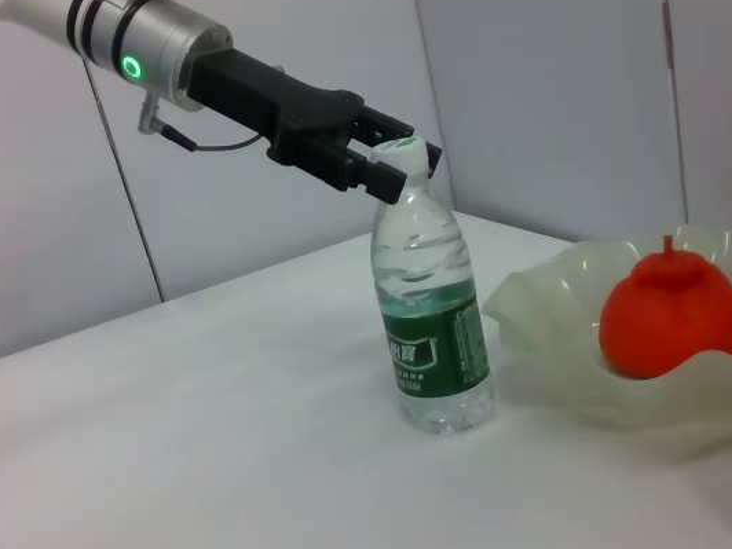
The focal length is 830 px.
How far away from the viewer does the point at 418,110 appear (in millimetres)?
987

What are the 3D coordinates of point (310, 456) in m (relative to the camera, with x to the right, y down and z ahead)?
(-0.035, 0.115, 0.529)

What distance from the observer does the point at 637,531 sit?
0.397 metres

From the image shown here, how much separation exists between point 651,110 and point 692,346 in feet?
0.758

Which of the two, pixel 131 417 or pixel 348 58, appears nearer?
pixel 131 417

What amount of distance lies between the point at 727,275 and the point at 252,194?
1.732ft

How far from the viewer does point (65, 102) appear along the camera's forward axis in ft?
2.731

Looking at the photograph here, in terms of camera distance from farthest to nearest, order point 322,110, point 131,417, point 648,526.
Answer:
point 131,417 > point 322,110 > point 648,526

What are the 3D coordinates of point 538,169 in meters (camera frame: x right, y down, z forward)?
(0.171, -0.104, 0.825)

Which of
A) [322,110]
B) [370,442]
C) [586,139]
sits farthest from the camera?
[586,139]

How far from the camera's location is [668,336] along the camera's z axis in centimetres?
49.6

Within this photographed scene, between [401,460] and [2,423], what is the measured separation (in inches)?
14.20

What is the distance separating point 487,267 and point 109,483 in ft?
1.281

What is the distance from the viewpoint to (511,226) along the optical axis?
0.885 metres

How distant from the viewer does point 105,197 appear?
0.868 metres

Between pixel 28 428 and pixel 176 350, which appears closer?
pixel 28 428

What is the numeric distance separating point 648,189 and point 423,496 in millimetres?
353

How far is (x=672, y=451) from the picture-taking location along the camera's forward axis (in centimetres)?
45.0

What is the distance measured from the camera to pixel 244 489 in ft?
1.668

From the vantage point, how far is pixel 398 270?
47.6cm

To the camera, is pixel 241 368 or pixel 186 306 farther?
pixel 186 306

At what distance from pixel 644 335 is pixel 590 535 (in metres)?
0.148

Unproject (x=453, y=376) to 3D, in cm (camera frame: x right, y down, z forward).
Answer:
(5.2, 6.1, 49.5)
